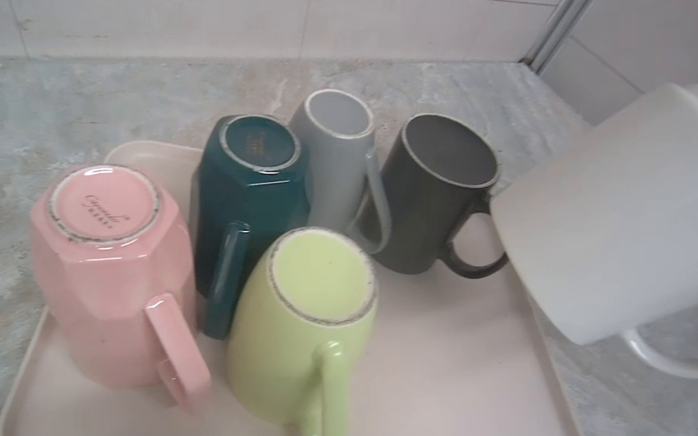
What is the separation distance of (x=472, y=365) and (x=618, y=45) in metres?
0.624

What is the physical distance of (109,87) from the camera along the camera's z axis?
15.37 inches

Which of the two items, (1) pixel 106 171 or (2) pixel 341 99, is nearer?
(1) pixel 106 171

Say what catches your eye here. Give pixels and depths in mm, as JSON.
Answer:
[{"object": "green mug", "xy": [296, 328], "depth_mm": 170}, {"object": "beige tray", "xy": [444, 422], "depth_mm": 270}]

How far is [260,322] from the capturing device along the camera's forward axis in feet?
0.598

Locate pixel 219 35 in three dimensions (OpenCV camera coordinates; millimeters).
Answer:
(-169, -212, 502)

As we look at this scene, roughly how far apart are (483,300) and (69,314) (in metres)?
0.324

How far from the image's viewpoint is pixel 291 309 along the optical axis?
0.169 m

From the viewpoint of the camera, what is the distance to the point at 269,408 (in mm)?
215

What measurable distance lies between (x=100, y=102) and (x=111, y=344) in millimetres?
294

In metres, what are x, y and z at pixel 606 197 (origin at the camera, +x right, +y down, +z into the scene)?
(0.107, -0.006, 0.184)

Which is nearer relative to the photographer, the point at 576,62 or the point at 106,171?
the point at 106,171

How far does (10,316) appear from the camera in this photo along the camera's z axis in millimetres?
215

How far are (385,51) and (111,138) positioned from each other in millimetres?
439

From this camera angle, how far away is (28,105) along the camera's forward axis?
0.340 meters

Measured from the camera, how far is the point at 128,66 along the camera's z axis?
42.4 centimetres

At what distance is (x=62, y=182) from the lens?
0.529 ft

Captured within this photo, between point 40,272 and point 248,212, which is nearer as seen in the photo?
point 40,272
